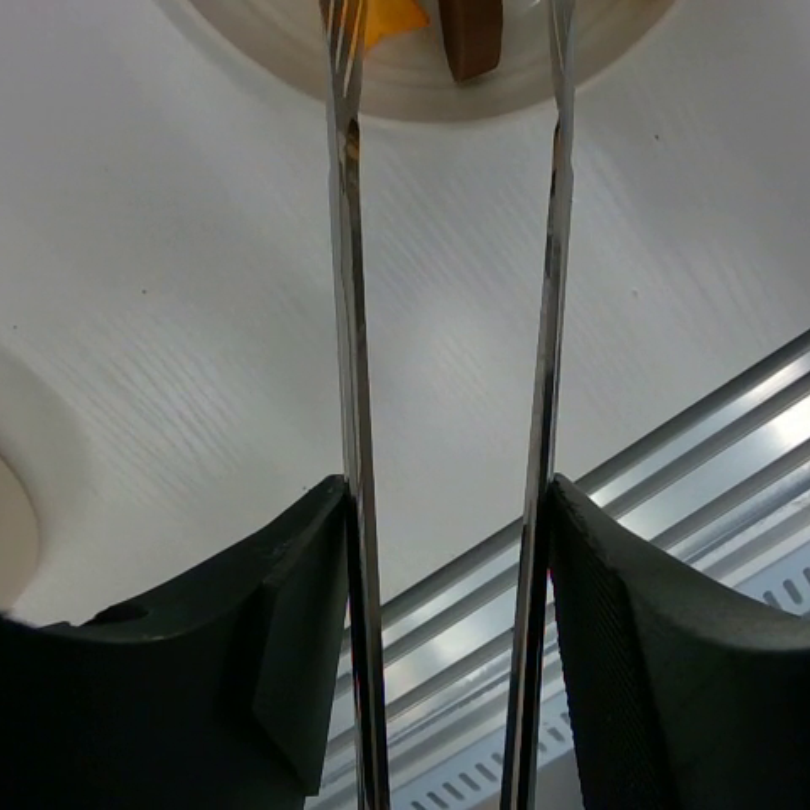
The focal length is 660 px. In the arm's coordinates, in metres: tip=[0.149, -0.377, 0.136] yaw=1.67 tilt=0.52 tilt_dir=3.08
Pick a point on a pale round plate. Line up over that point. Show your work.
Pale round plate: at (275, 32)
Where the gripper would land: (420, 346)
Gap right in the image: about -0.045 m
Gap up in the image: about 0.111 m
Image right, in the arm's axes = (cos(yaw), sin(yaw)) = (cos(1.67), sin(1.67)) = (-0.099, 0.995)
Image up, in the arm's axes = (-sin(yaw), cos(yaw)) = (-0.995, -0.099)
Move = gap right * image right + gap up * image up = -0.045 * (-0.099, 0.995) + 0.111 * (-0.995, -0.099) = (-0.106, -0.056) m
New position = tip + move = (0.149, -0.377) + (-0.106, -0.056) = (0.043, -0.433) m
Distance to move = sqrt((-0.106)^2 + (-0.056)^2) = 0.120 m
Lined up before moving (within 0.02 m)? 0.120 >= 0.02, so no
